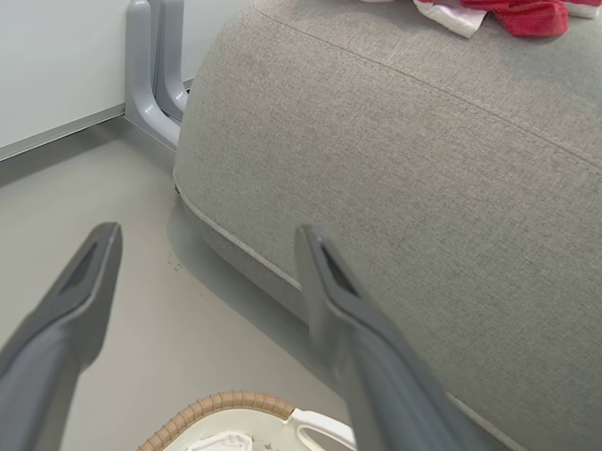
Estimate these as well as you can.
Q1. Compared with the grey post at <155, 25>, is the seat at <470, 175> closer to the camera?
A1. yes

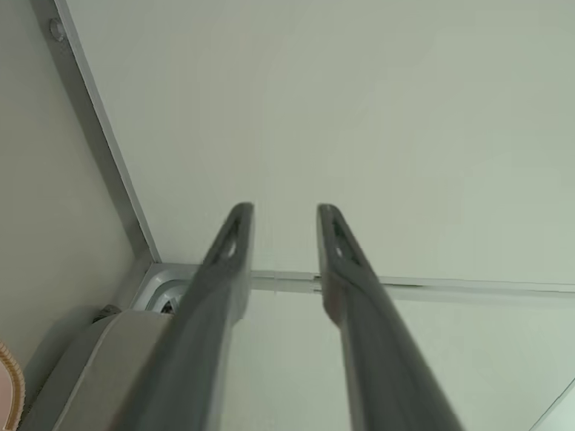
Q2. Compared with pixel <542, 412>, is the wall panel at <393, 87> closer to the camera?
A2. yes

